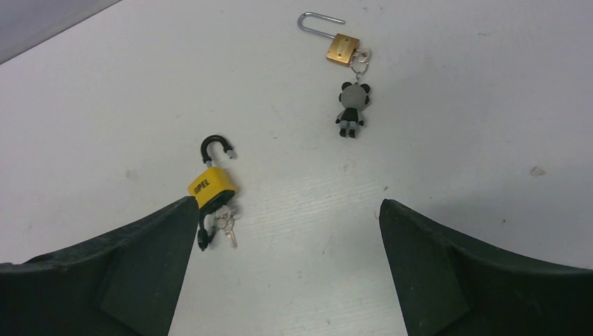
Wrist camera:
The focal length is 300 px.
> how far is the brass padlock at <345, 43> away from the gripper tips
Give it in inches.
About 9.4 inches from the brass padlock at <345, 43>.
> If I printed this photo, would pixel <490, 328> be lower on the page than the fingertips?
Yes.
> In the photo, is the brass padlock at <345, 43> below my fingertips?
No.
